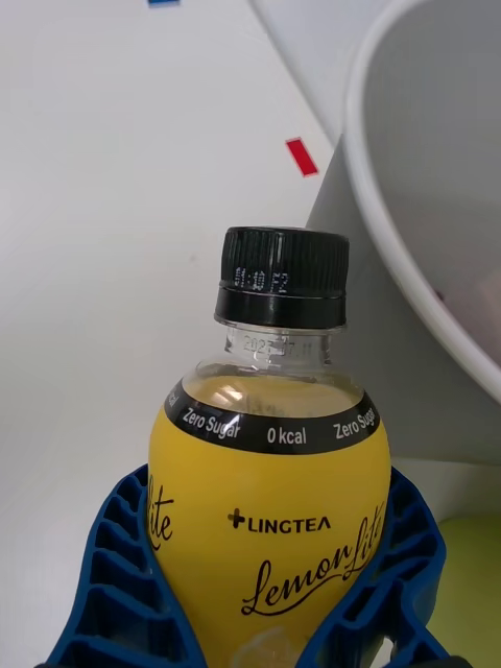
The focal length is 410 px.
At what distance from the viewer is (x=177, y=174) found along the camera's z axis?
0.363 m

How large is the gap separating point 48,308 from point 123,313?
5.5 centimetres

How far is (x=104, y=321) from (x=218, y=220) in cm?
13.0

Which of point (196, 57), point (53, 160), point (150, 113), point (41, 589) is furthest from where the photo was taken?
point (196, 57)

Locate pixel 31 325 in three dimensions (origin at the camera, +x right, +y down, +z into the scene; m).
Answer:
(-0.161, -0.007, 0.301)

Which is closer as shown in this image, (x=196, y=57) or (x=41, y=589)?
(x=41, y=589)

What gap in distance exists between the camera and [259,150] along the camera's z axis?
38.7 cm

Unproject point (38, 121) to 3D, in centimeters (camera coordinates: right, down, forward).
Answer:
(-18.4, -18.6, 35.3)

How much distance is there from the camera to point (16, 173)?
33.4 cm

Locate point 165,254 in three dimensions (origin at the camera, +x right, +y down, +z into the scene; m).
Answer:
(-0.069, -0.067, 0.338)

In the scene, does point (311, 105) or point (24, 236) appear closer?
point (24, 236)

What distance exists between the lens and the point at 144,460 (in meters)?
0.288

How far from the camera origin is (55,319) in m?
0.305

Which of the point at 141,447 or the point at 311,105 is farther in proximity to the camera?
the point at 311,105

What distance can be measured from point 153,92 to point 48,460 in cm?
33.7

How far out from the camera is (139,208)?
0.346 m

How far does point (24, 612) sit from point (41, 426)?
112 mm

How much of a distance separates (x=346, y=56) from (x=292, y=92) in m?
0.090

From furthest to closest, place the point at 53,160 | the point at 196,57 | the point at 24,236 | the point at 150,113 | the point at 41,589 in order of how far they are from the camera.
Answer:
the point at 196,57 → the point at 150,113 → the point at 53,160 → the point at 24,236 → the point at 41,589

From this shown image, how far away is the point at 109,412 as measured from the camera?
293 millimetres

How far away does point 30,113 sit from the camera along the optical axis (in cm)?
35.4

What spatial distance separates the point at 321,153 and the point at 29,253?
0.916ft

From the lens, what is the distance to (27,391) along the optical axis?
287 mm
